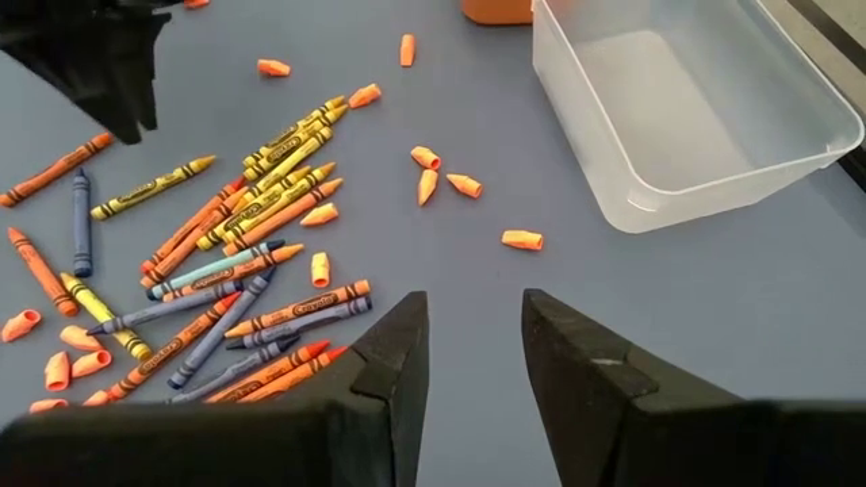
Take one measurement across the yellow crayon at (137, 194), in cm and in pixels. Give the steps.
Actual size ≈ 9.1 cm
Opposite edges: (93, 216), (214, 158)
Size in the image = sqrt((214 - 93)^2 + (216 - 158)^2) = 134 px
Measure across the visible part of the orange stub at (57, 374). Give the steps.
Actual size ≈ 2.2 cm
Opposite edges: (57, 353), (57, 390)
Size in the image = 390 - 353 = 37 px
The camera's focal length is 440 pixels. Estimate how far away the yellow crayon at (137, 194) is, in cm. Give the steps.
Distance = focal length * actual size / size in the image = 440 * 9.1 / 134 = 29.9 cm
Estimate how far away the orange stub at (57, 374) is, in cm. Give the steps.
Distance = focal length * actual size / size in the image = 440 * 2.2 / 37 = 26.2 cm
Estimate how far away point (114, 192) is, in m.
0.320
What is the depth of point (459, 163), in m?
0.312
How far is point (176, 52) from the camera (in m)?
0.378
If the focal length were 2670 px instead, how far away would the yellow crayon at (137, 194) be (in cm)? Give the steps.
Distance = focal length * actual size / size in the image = 2670 * 9.1 / 134 = 181.3 cm
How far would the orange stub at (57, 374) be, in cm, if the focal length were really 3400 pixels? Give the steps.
Distance = focal length * actual size / size in the image = 3400 * 2.2 / 37 = 202.2 cm
